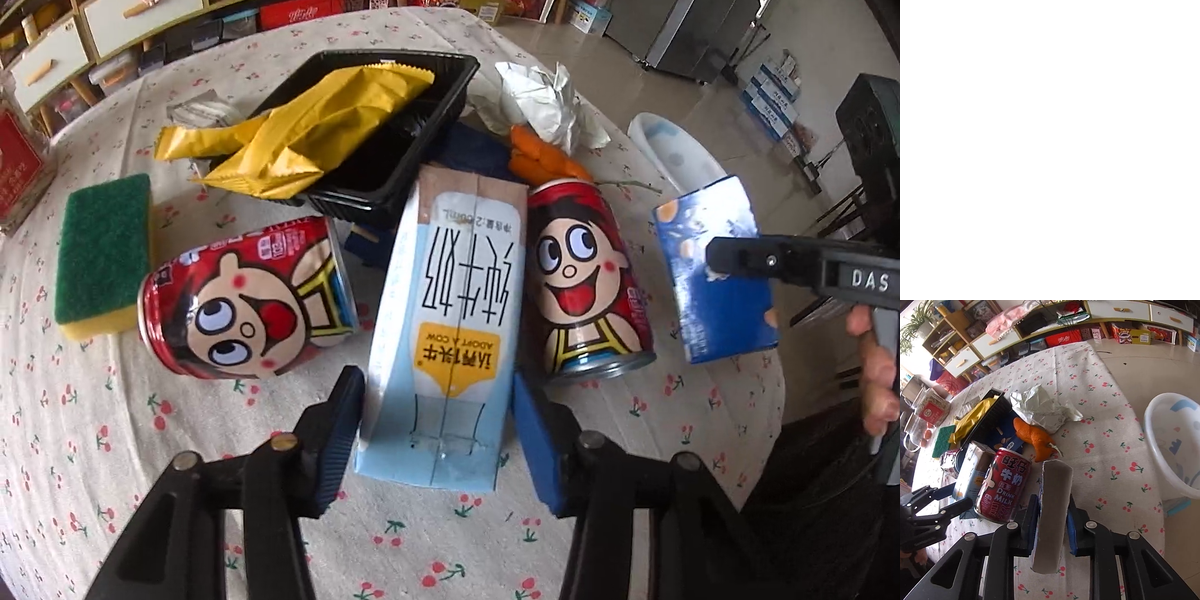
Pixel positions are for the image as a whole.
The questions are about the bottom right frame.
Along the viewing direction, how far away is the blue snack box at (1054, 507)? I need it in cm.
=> 8.5
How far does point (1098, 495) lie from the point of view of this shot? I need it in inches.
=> 5.9
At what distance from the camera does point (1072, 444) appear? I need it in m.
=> 0.188
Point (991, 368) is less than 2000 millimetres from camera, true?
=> yes
